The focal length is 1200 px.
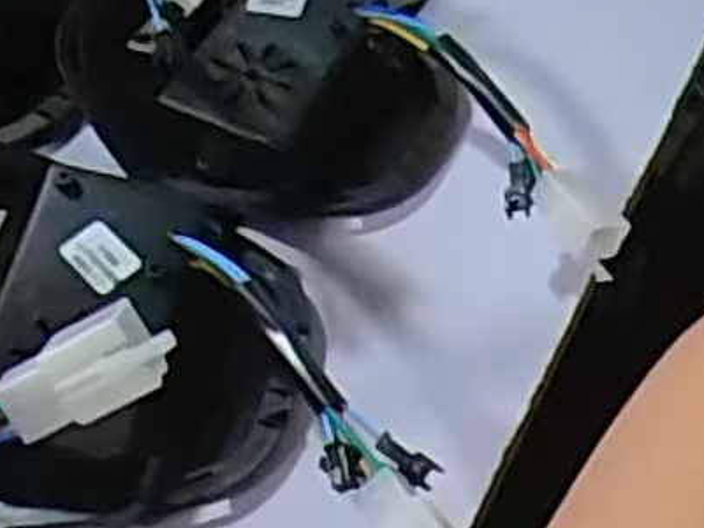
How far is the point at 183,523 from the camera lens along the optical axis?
1.127ft

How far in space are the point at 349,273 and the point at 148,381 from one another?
17.5 cm

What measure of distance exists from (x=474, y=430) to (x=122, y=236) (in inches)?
4.75

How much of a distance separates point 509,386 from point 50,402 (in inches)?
7.01

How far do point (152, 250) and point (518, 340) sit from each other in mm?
121

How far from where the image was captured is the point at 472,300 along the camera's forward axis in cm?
39.2

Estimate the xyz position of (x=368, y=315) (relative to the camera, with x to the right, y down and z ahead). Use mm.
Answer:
(6, 17, 394)

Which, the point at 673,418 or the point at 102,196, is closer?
the point at 673,418

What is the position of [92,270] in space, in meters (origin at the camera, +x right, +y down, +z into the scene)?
(-0.076, 0.002, 0.353)

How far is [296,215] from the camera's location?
16.17 inches

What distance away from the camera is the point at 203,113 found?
16.18 inches

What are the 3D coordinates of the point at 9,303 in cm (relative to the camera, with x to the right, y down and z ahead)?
(-9.8, 1.1, 34.6)

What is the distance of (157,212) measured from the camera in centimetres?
37.2

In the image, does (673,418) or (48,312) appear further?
(48,312)

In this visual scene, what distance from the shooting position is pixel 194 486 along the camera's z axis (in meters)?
0.34

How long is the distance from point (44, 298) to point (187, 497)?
0.230 ft

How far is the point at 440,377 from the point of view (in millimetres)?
377

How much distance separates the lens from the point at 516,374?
38.0 centimetres

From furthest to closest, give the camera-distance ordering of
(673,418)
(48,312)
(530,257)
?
(530,257) → (48,312) → (673,418)

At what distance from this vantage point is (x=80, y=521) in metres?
0.34

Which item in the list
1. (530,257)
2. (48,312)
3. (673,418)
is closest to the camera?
(673,418)
